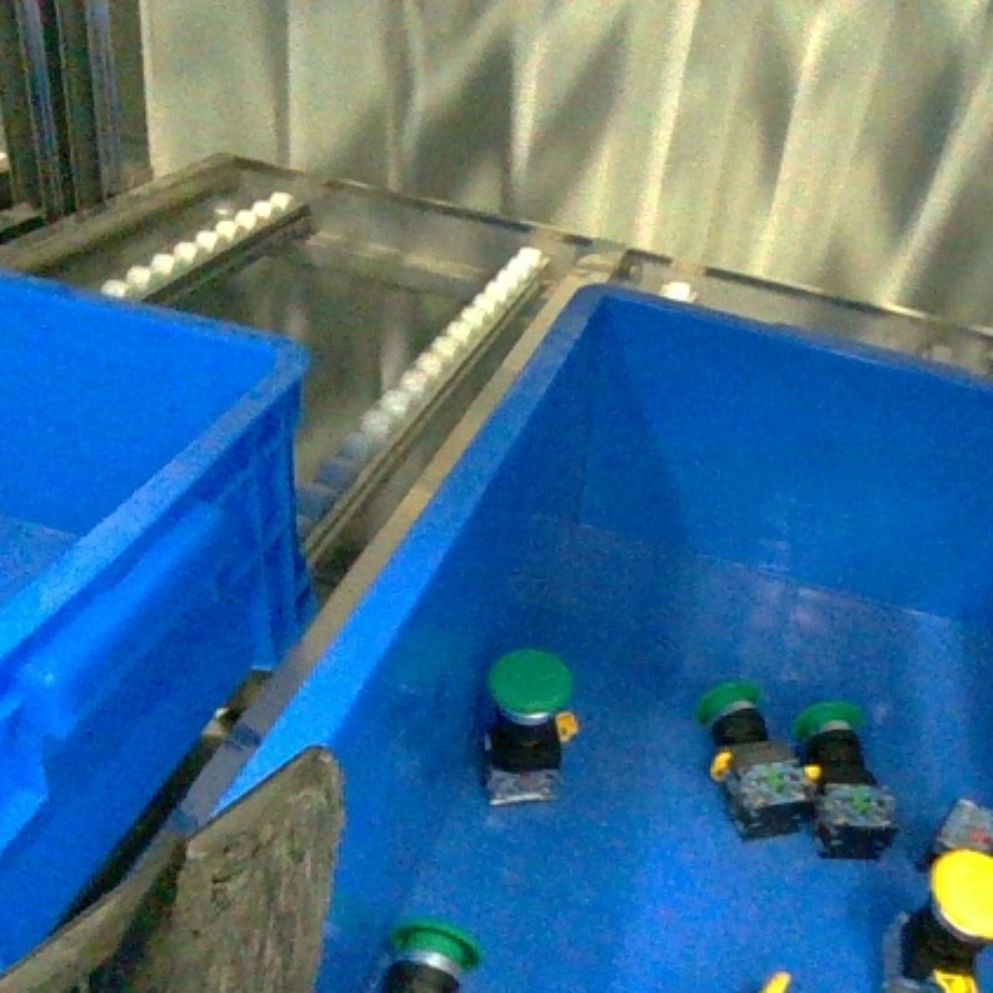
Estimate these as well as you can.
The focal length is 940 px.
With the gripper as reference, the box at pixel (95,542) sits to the left.
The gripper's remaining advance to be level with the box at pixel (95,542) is 21.1cm.
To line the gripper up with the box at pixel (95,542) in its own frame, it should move 19.6cm left and 8.3cm down.
